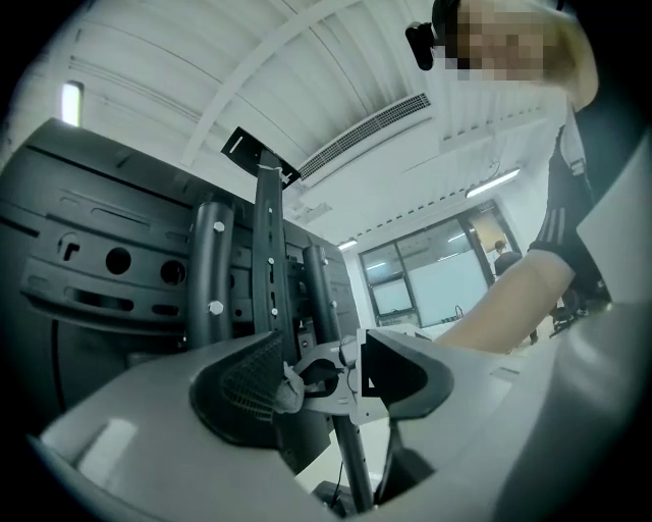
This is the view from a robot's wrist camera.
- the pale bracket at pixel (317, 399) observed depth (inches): 6
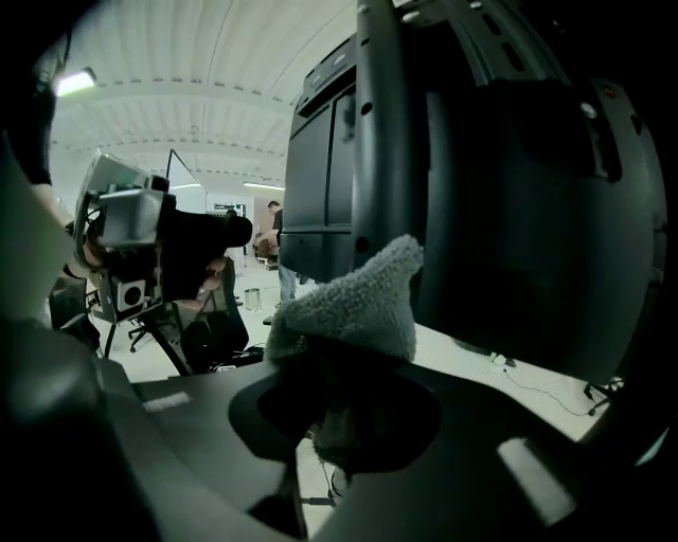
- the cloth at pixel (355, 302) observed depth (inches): 3
